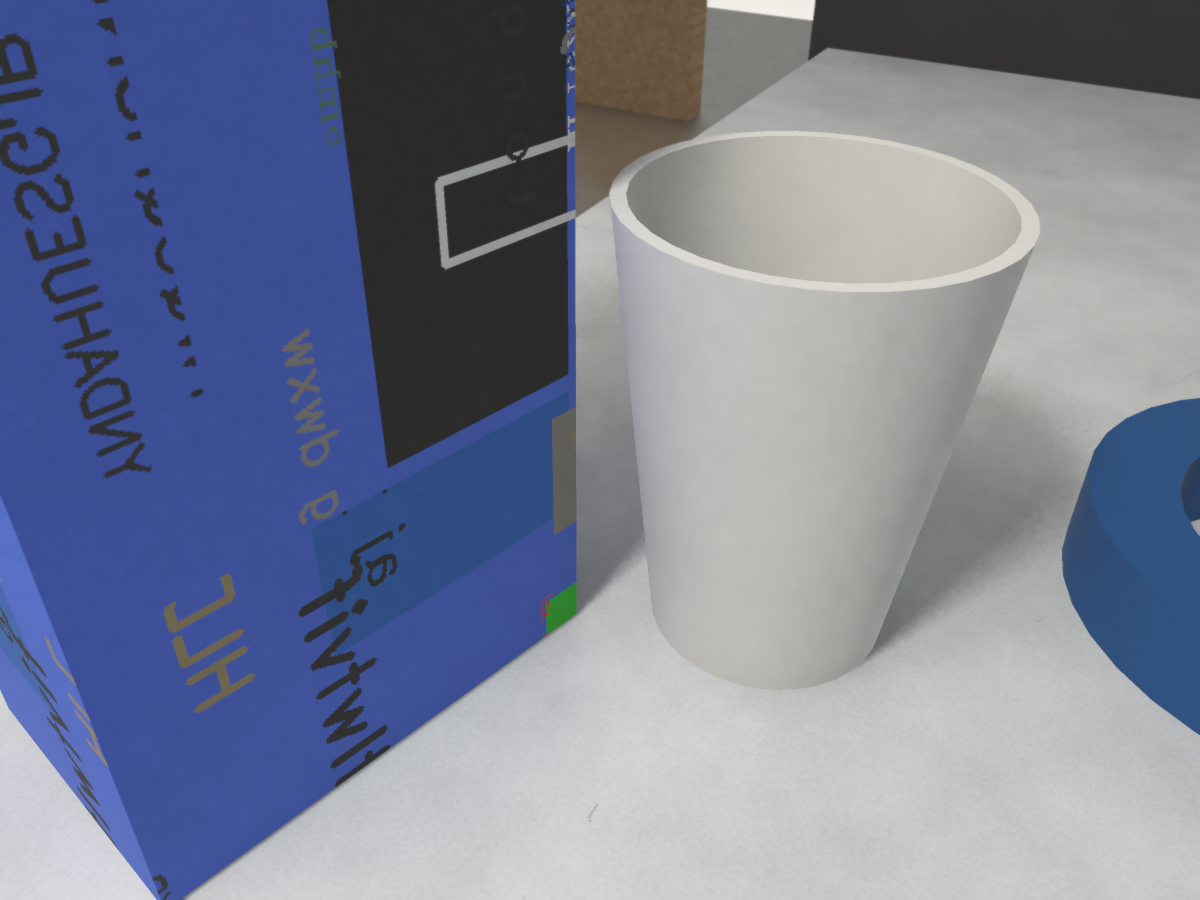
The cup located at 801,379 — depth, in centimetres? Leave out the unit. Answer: 16.9
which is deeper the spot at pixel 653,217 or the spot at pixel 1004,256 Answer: spot at pixel 653,217
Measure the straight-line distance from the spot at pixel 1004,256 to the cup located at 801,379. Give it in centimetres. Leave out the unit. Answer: 3.8
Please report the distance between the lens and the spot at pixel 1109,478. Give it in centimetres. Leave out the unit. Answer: 24.6
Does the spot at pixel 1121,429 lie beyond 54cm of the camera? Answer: No
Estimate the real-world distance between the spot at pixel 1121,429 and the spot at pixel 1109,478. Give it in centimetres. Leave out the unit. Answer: 2.4
